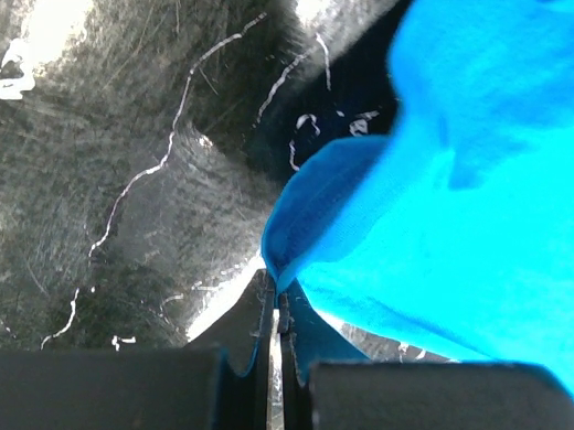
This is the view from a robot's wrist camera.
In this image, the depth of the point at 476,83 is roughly 13 centimeters.
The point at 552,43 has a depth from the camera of 13 centimeters.
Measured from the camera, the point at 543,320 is 21 centimeters away.
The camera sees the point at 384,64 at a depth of 13 centimeters.
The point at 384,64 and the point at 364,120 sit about 2 centimeters from each other.
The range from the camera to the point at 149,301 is 19 centimeters.
